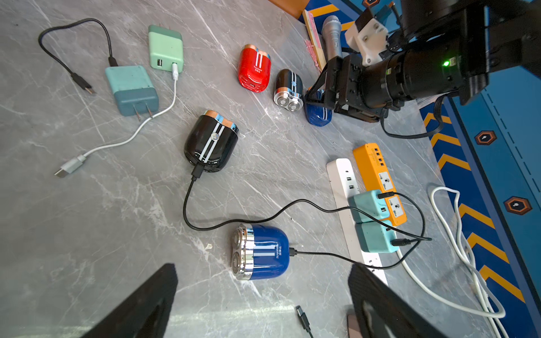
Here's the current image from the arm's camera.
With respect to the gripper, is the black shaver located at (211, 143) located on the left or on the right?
Left, I think.
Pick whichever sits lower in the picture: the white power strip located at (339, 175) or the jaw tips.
The jaw tips are lower in the picture.
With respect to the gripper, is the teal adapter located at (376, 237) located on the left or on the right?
Right, I think.
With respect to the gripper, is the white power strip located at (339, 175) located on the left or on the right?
Right, I think.
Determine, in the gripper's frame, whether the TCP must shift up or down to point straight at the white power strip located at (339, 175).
In gripper coordinates, pointing straight at the white power strip located at (339, 175) requires the gripper to move down.
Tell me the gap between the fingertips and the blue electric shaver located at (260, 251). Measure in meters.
Estimated at 0.124 m.
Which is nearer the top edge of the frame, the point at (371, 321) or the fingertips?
The fingertips are closer to the top edge than the point at (371, 321).
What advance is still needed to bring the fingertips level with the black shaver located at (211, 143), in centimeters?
Approximately 15.2 cm.
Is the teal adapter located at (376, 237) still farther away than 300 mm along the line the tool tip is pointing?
no
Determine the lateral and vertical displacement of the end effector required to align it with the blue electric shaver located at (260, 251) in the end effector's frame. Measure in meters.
The gripper should go 0.004 m to the left and 0.088 m down.
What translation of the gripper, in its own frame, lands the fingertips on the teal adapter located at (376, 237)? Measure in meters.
Using the gripper's own axes, the move from the fingertips to the teal adapter located at (376, 237) is 0.164 m to the right, 0.124 m down and 0.140 m forward.
